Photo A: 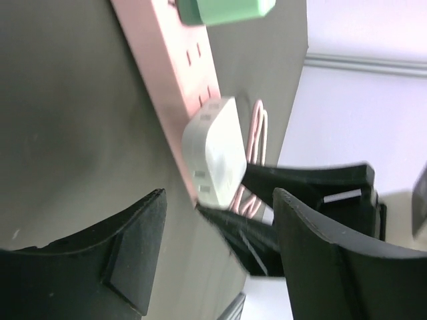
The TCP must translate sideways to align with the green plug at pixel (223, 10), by 0.2 cm right.
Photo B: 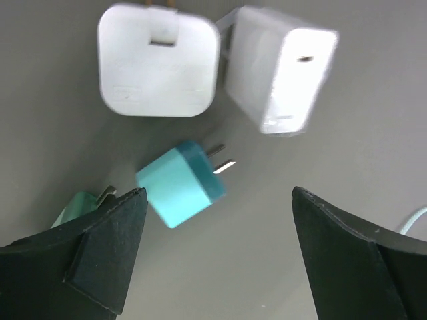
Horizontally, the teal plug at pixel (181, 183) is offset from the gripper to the left.
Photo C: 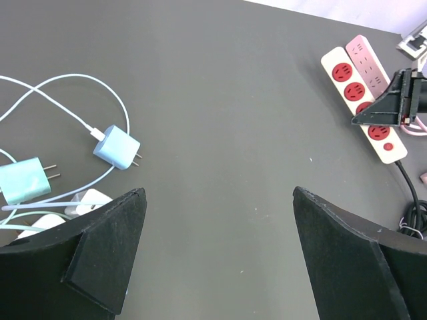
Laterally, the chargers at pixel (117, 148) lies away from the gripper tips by 12.6 cm left.
